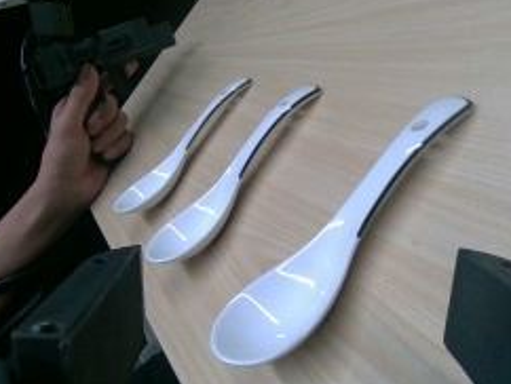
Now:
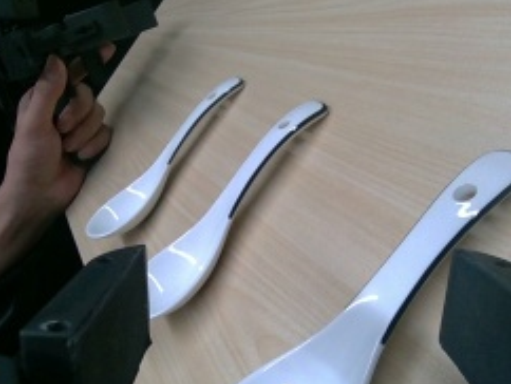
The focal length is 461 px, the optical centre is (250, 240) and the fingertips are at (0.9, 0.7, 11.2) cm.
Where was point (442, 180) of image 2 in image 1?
[405, 126]
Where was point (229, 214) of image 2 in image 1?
[238, 174]
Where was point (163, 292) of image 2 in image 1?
[186, 241]
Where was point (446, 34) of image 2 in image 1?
[412, 24]
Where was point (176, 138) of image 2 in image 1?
[192, 129]
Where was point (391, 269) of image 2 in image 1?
[361, 191]
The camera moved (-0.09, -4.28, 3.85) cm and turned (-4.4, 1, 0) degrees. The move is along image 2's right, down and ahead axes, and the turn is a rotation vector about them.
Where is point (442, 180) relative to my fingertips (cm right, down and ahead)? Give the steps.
Match in image 1: (405, 126)
Lens distortion: small
With the camera's turn undone = (405, 126) rotated by (4.4, -1, 0) degrees = (399, 88)
Disparity in y = 88 - 180 = -92 px
Pixels from centre = 88 - 240 = -152 px
Depth = (focal length × move down - pixels from centre × move ahead) / disparity = (461 × (-4.28) - (-152) × 3.85) / (-92) = (-1973.08 - (-585.2)) / (-92) = -1387.88 / (-92) = 15.1 cm
Right of the camera = (x - centre x) × depth / focal length = (442 - 250) × 15.1 / 461 = 6.3 cm
Down from the camera = (y - centre y) × depth / focal length = (180 - 240) × 15.1 / 461 = -2.0 cm
Offset = (right, down, depth) - fingertips = (6.3, -2.0, 15.1) - (0.9, 0.7, 11.2) = (5.4, -2.7, 3.9) cm
Between the fingers? no
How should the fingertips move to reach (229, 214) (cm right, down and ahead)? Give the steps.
Match in image 1: (238, 174)
Lens distortion: small
With the camera's turn undone = (238, 174) rotated by (4.4, -1, 0) degrees = (230, 137)
Disparity in y = 137 - 214 = -77 px
Pixels from centre = 137 - 240 = -103 px
Depth = (focal length × move down - pixels from centre × move ahead) / disparity = (461 × (-4.28) - (-103) × 3.85) / (-77) = (-1973.08 - (-396.55)) / (-77) = -1576.53 / (-77) = 20.5 cm
Right of the camera = (x - centre x) × depth / focal length = (229 - 250) × 20.5 / 461 = -0.9 cm
Down from the camera = (y - centre y) × depth / focal length = (214 - 240) × 20.5 / 461 = -1.2 cm
Offset = (right, down, depth) - fingertips = (-0.9, -1.2, 20.5) - (0.9, 0.7, 11.2) = (-1.8, -1.9, 9.3) cm
Between the fingers? no
